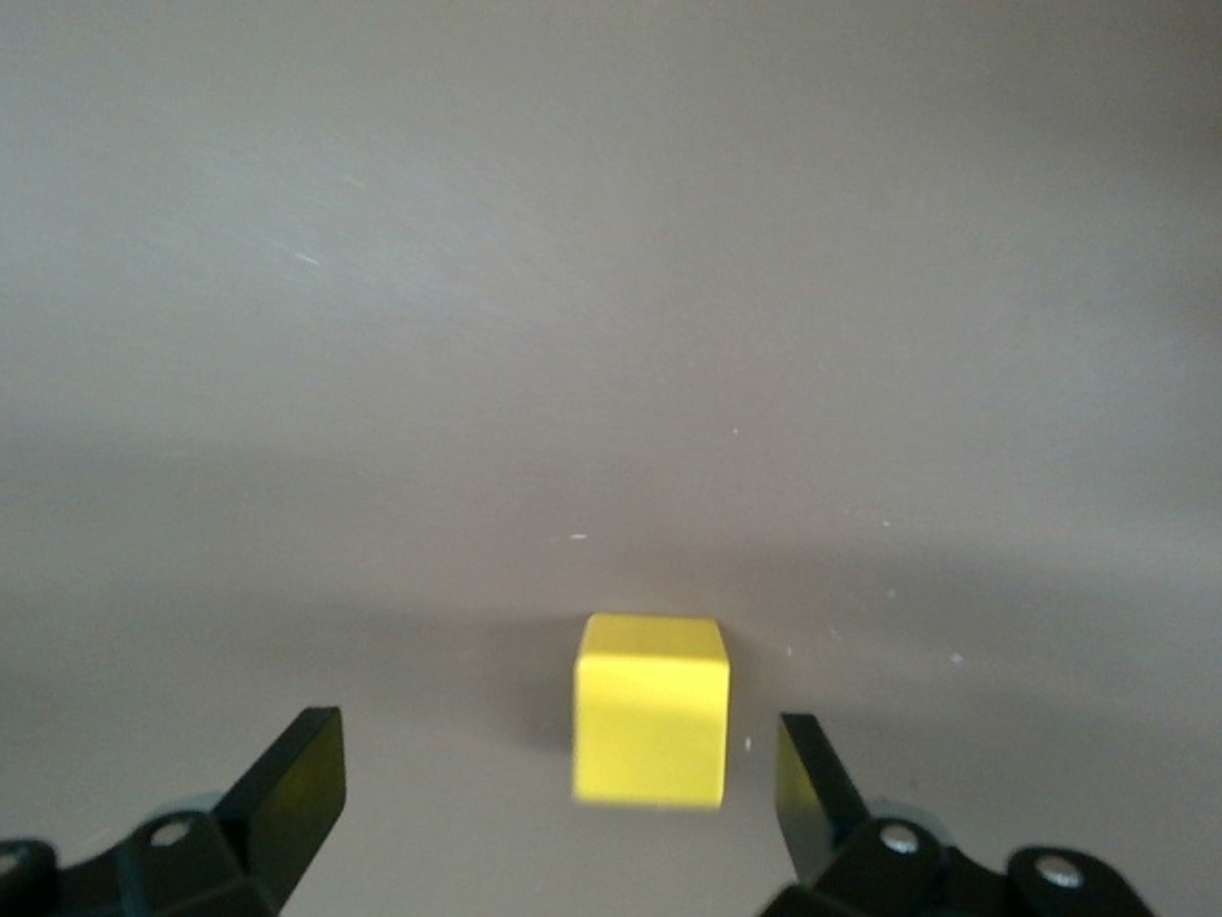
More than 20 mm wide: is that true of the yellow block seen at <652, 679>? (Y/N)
Y
